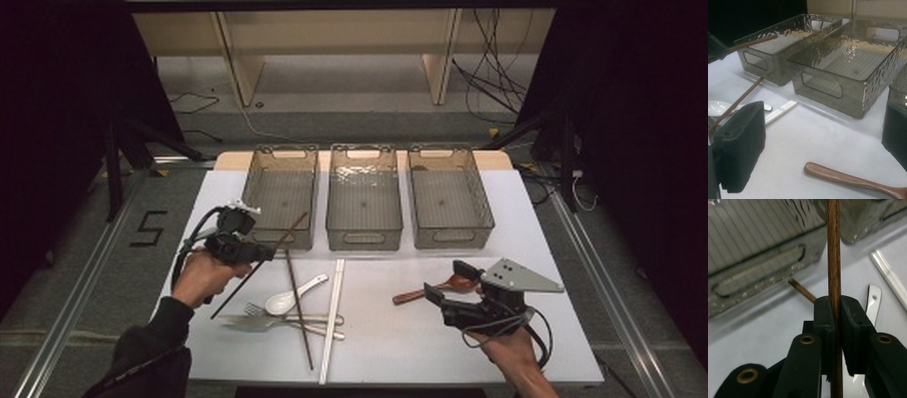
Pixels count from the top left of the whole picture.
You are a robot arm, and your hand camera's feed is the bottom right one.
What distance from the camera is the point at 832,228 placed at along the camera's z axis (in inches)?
3.79

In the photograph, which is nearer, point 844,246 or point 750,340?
point 750,340

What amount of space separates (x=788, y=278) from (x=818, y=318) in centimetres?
13.2

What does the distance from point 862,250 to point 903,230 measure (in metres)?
0.074

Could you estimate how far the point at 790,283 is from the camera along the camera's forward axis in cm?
20.5

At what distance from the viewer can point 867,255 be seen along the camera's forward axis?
0.229 m

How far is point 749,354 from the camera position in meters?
0.186

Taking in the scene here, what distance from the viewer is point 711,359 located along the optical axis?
18.1 centimetres

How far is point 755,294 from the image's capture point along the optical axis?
0.197m

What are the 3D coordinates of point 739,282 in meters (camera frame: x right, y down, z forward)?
(-0.056, -0.013, 0.153)

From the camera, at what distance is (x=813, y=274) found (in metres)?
0.215

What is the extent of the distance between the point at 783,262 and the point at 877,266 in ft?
0.414

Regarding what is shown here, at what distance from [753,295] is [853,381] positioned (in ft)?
0.459

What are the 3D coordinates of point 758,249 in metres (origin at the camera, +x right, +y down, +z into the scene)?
(-0.056, -0.058, 0.215)

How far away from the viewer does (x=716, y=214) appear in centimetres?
22.2

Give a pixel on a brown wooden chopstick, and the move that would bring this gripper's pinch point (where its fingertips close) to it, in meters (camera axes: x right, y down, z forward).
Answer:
(834,261), offset (-0.003, -0.027, -0.018)

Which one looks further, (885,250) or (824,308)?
(885,250)

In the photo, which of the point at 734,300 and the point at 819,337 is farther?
the point at 734,300
